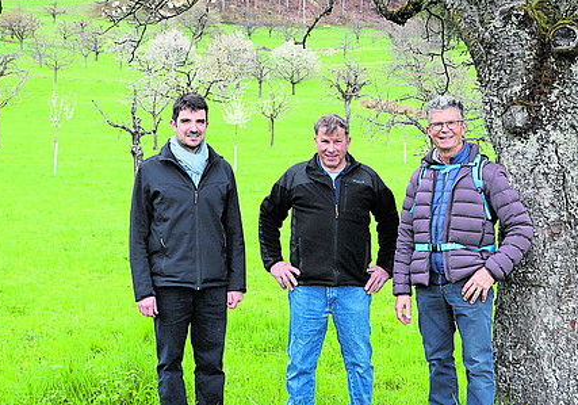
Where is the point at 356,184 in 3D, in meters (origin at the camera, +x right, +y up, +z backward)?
(0.50, 0.13, -3.79)

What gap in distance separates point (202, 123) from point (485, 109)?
207cm

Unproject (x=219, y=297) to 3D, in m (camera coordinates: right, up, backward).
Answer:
(-0.49, -0.68, -3.80)

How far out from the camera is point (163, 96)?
870 inches

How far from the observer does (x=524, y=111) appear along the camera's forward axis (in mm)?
3333

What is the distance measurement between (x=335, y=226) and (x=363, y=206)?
0.27m

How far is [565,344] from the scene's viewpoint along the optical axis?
131 inches

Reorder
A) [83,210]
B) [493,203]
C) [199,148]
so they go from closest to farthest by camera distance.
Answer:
[493,203]
[199,148]
[83,210]

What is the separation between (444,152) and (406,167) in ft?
91.2

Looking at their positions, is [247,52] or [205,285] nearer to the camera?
[205,285]

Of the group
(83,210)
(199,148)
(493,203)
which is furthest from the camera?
(83,210)

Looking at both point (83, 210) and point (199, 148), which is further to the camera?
point (83, 210)

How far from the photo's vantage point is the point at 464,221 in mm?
3232

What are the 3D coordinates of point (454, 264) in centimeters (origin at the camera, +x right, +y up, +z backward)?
(104, -39, -322)

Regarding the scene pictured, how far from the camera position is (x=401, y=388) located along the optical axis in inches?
193

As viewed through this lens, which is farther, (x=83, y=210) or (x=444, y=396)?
(x=83, y=210)

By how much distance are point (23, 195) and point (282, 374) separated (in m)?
17.9

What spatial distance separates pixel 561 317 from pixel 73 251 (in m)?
11.3

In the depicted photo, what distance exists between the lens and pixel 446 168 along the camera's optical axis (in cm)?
337

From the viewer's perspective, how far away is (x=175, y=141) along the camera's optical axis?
3.71 m

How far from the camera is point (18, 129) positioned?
36316mm

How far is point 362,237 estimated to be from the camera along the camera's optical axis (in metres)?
3.81

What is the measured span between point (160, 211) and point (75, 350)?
2.86 metres
